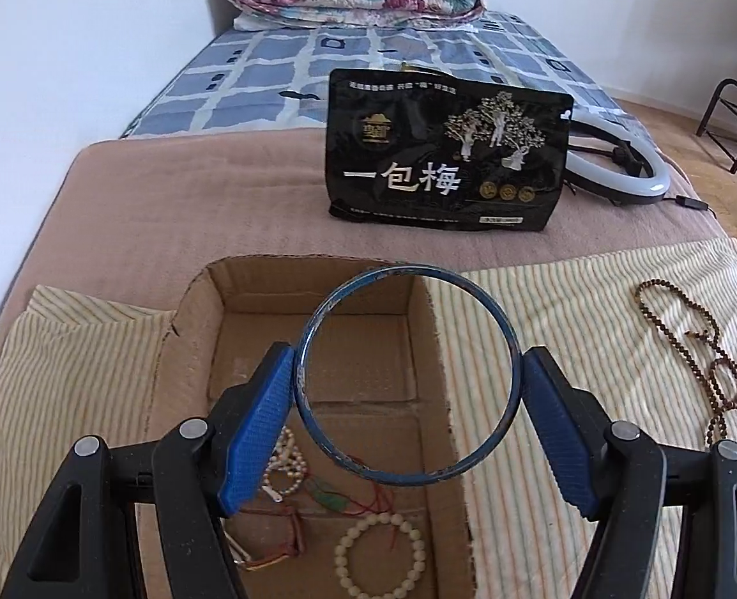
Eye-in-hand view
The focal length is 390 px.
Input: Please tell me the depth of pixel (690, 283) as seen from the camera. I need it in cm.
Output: 34.0 cm
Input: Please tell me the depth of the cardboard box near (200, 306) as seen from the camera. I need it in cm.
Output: 27.6 cm
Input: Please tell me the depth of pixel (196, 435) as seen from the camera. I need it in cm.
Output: 7.8 cm
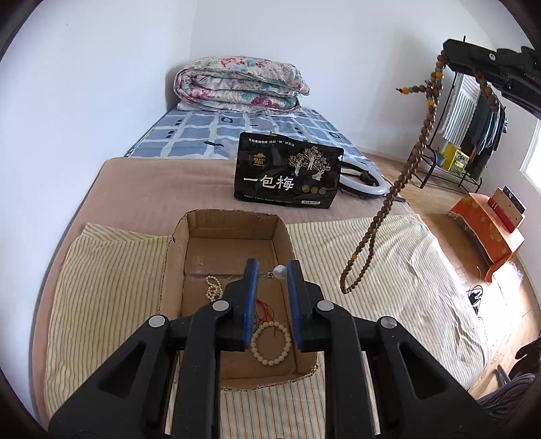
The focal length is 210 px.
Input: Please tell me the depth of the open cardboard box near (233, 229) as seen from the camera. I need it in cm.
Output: 35.9 cm
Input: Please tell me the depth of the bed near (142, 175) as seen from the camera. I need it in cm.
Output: 45.8 cm
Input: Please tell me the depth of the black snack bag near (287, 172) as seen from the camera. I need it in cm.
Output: 44.9 cm
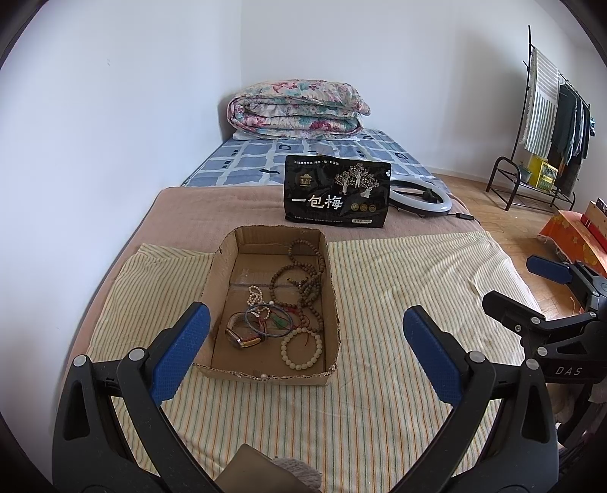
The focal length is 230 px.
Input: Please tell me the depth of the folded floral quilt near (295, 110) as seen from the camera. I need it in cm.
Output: 107.0 cm
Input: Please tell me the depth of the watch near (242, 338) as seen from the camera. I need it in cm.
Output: 29.9 cm
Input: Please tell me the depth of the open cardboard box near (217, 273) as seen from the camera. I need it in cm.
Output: 34.7 cm
